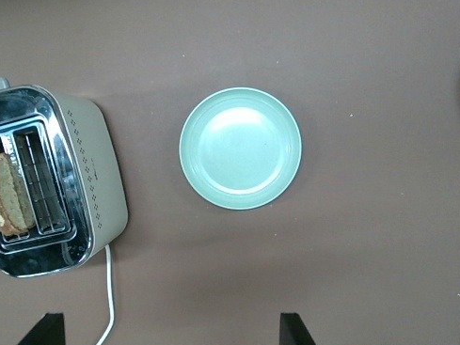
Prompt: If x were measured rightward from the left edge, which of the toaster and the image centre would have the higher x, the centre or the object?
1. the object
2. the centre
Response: 2

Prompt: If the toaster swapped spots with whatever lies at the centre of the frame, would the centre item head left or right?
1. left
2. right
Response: 1

